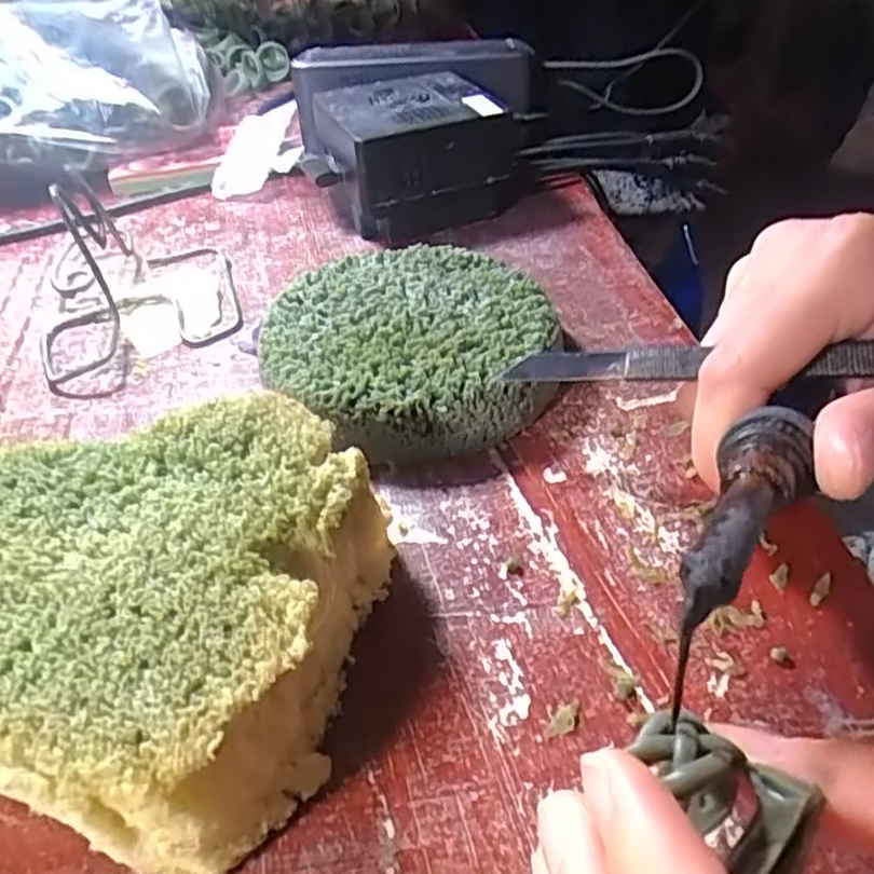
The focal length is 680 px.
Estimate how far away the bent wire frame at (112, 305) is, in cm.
30.2
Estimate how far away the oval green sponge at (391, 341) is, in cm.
24.1
